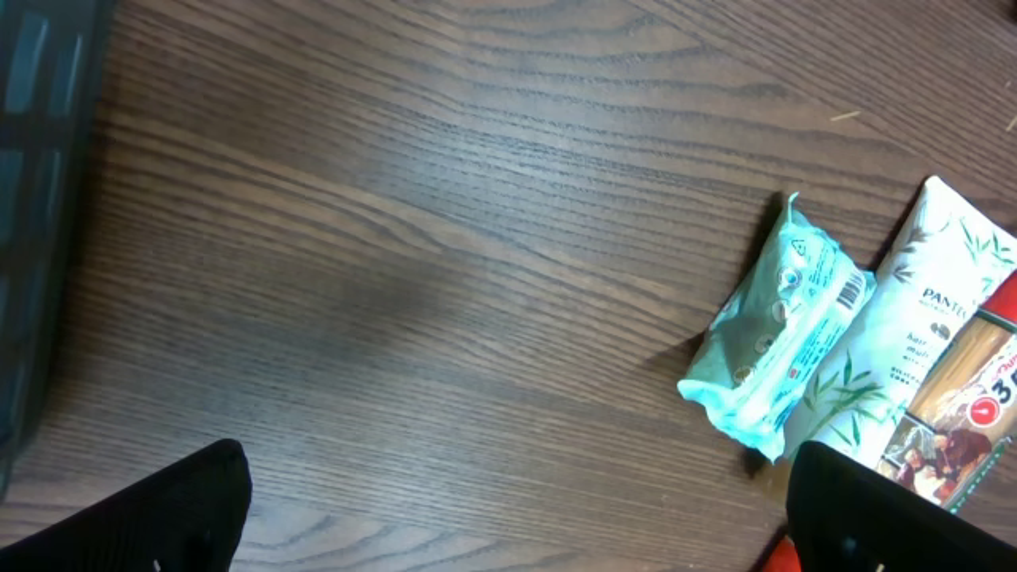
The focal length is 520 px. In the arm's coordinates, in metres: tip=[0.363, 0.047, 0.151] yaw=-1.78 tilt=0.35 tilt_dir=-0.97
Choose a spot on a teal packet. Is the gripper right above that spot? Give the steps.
Teal packet: pixel (785, 316)
Where the gripper would land: (428, 290)
Gap right in the image ≈ 0.175 m
Gap up in the image ≈ -0.013 m
Image right, in the arm's axes = (cos(yaw), sin(yaw)) = (cos(-1.78), sin(-1.78)) = (-0.208, -0.978)
Image up, in the arm's axes = (-sin(yaw), cos(yaw)) = (0.978, -0.208)
Move = gap right · image right + gap up · image up = 0.175 · (-0.208, -0.978) + (-0.013) · (0.978, -0.208) = (-0.049, -0.168) m
New position = tip + move = (0.363, 0.047) + (-0.049, -0.168) = (0.314, -0.121) m
Distance to move = √((-0.049)² + (-0.168)²) = 0.175 m
Lined up (within 0.02 m)? 0.175 ≥ 0.02, so no
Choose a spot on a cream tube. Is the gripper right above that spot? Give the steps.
Cream tube: pixel (947, 262)
Where the gripper would land: (428, 290)
Gap right in the image ≈ 0.287 m
Gap up in the image ≈ 0.011 m
Image right, in the arm's axes = (cos(yaw), sin(yaw)) = (cos(-1.78), sin(-1.78)) = (-0.208, -0.978)
Image up, in the arm's axes = (-sin(yaw), cos(yaw)) = (0.978, -0.208)
Move = gap right · image right + gap up · image up = 0.287 · (-0.208, -0.978) + 0.011 · (0.978, -0.208) = (-0.049, -0.283) m
New position = tip + move = (0.363, 0.047) + (-0.049, -0.283) = (0.314, -0.236) m
Distance to move = √((-0.049)² + (-0.283)²) = 0.287 m
Lined up (within 0.02 m)? 0.287 ≥ 0.02, so no
